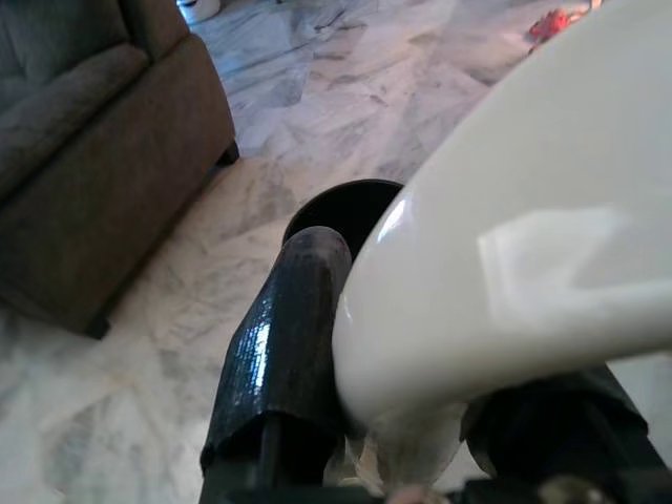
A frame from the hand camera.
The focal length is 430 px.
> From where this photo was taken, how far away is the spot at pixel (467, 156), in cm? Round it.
Around 8 cm.
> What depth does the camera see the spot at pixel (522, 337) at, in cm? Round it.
Around 6 cm.
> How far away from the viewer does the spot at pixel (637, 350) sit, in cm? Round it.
Around 6 cm.
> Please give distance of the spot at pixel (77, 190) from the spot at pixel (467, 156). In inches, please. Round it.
Around 44 in.
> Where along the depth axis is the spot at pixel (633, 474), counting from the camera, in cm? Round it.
Around 8 cm.
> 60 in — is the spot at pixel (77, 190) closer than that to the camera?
Yep.
